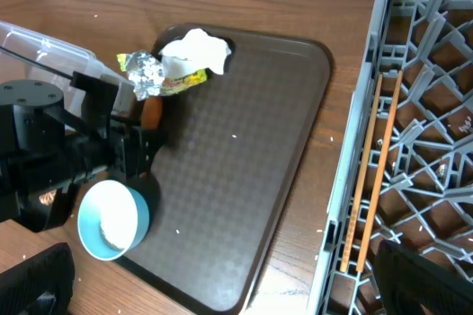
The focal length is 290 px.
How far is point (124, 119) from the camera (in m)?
0.45
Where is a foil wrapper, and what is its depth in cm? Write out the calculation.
Position in the image: (140, 65)
Endpoints: (136, 52), (152, 95)
Span in the image = sqrt((152 - 136)^2 + (95 - 52)^2) = 46 px
Actual span: about 7.1 cm
Distance = focal length * actual span / span in the image = 290 * 7.1 / 46 = 44.8 cm
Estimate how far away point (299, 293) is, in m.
0.37
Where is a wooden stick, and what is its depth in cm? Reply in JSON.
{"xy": [400, 75], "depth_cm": 34.1}
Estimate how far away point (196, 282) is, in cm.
42.1
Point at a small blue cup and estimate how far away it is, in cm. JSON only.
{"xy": [112, 197], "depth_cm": 47.3}
